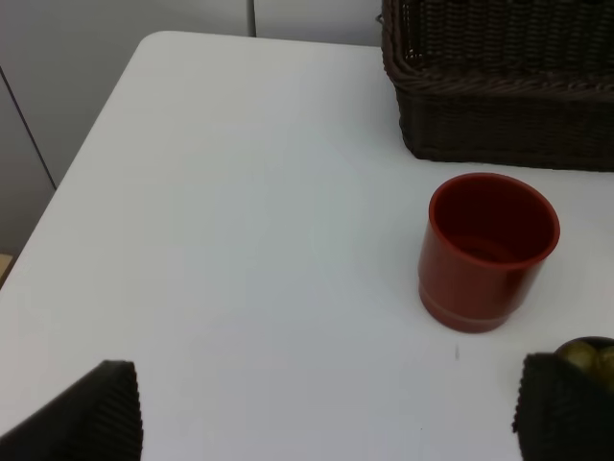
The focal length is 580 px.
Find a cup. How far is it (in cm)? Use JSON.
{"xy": [493, 230], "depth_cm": 42.3}
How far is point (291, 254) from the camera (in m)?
0.449
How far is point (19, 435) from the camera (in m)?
0.089
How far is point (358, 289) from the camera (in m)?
0.431
